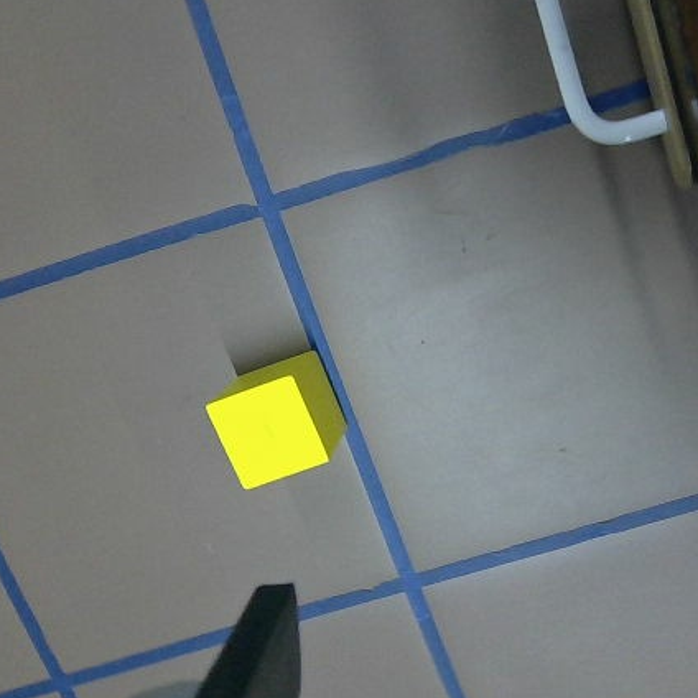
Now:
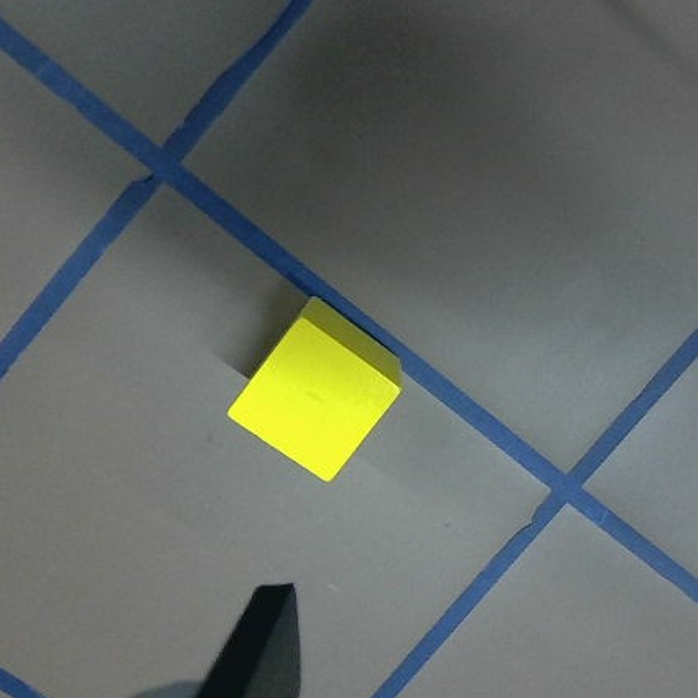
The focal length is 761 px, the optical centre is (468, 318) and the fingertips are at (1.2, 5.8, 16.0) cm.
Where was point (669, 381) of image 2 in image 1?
[524, 553]
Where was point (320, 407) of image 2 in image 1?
[268, 439]
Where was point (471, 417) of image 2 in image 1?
[372, 493]
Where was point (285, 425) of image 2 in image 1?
[239, 438]
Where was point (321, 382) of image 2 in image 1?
[279, 422]
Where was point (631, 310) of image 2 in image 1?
[524, 491]
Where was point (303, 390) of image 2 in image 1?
[263, 422]
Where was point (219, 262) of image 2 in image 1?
[264, 291]
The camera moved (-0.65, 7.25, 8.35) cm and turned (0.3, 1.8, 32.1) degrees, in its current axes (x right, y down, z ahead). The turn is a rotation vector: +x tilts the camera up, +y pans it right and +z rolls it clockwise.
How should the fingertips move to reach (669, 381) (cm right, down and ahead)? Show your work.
Same point in image 1: (524, 553)
Lens distortion: small
Without the rotation = (524, 553) rotated by (-0.3, -1.8, -32.1) degrees = (618, 497)
Shift in y = 497 - 381 = 116 px
Pixels from centre = 497 - 318 = 179 px
Depth = (focal length * move down - pixels from centre * move ahead) / shift = (761 * 7.25 - 179 * 8.35) / 116 = (5517.25 - 1494.65) / 116 = 4022.6 / 116 = 34.7 cm
Right of the camera = (x - centre x) * depth / focal length = (669 - 468) * 34.7 / 761 = 9.2 cm
Down from the camera = (y - centre y) * depth / focal length = (381 - 318) * 34.7 / 761 = 2.9 cm
Offset = (right, down, depth) - fingertips = (9.2, 2.9, 34.7) - (1.2, 5.8, 16.0) = (8.0, -2.9, 18.7) cm
Between the fingers? no
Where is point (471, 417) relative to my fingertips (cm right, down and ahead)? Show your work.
Same point in image 1: (372, 493)
Lens distortion: small
Without the rotation = (372, 493) rotated by (-0.3, -1.8, -32.1) degrees = (458, 528)
Shift in y = 528 - 417 = 111 px
Pixels from centre = 528 - 318 = 210 px
Depth = (focal length * move down - pixels from centre * move ahead) / shift = (761 * 7.25 - 210 * 8.35) / 111 = (5517.25 - 1753.5) / 111 = 3763.75 / 111 = 33.9 cm
Right of the camera = (x - centre x) * depth / focal length = (471 - 468) * 33.9 / 761 = 0.1 cm
Down from the camera = (y - centre y) * depth / focal length = (417 - 318) * 33.9 / 761 = 4.4 cm
Offset = (right, down, depth) - fingertips = (0.1, 4.4, 33.9) - (1.2, 5.8, 16.0) = (-1.1, -1.4, 17.9) cm
Between the fingers? no
